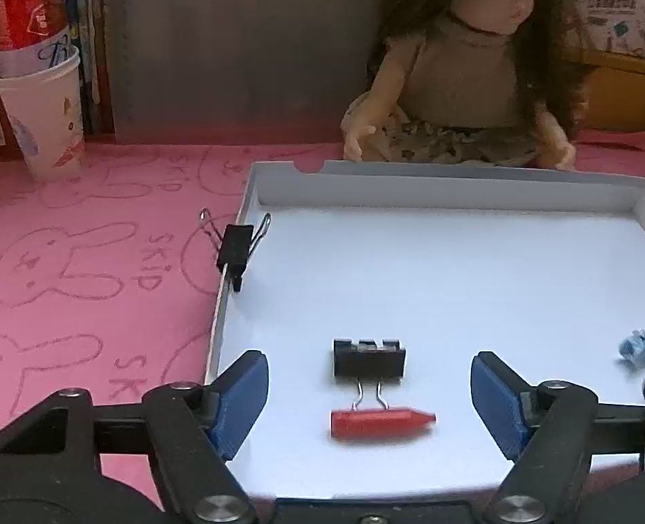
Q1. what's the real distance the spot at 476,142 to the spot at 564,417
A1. Close to 0.336 m.

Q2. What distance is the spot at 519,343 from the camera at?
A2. Around 0.260 m.

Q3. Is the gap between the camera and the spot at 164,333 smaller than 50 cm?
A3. yes

